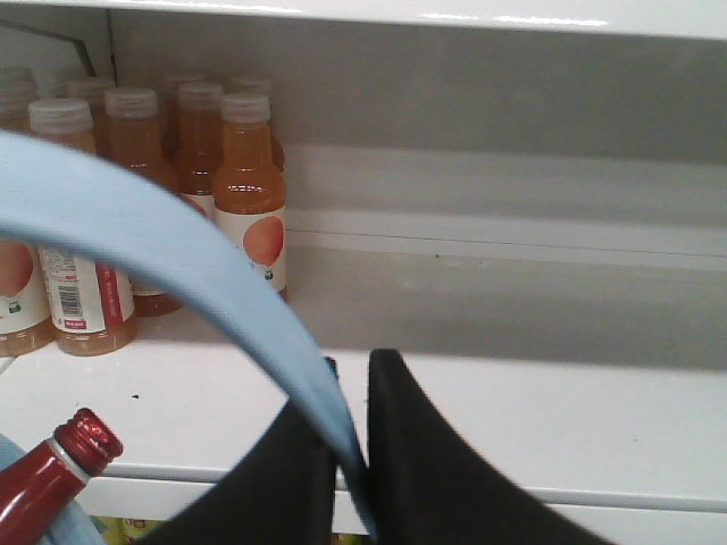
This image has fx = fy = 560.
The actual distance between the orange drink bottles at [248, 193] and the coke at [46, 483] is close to 0.279 meters.
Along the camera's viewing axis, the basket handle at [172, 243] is 0.077 meters out.
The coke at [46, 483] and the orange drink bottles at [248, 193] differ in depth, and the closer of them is the coke.
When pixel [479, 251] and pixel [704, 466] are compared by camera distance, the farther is pixel [479, 251].
